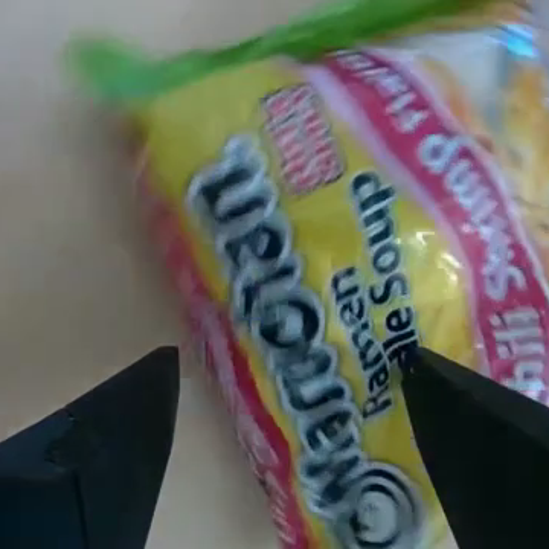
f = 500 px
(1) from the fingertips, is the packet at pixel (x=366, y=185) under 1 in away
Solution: nope
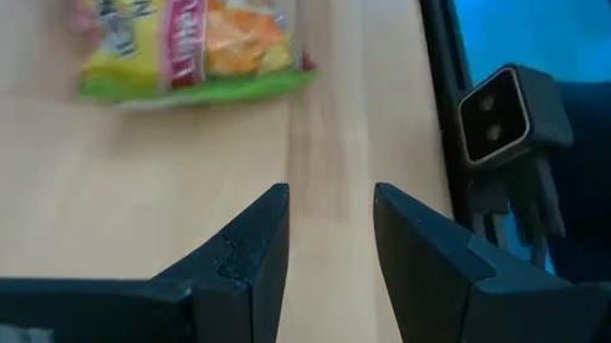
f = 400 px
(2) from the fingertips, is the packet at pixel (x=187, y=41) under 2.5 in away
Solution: nope
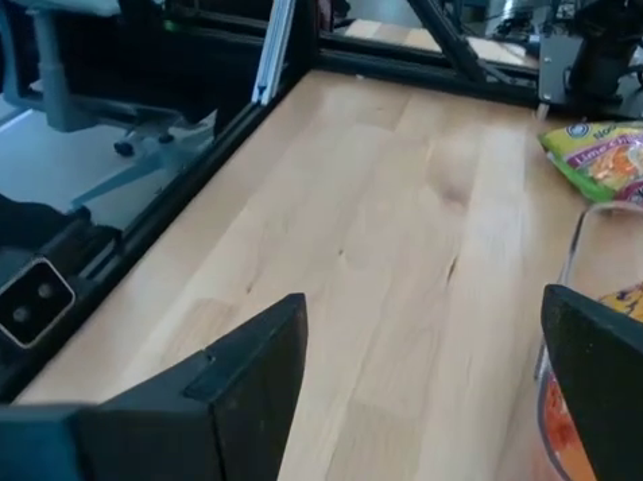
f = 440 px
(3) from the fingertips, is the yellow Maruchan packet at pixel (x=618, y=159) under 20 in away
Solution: yep
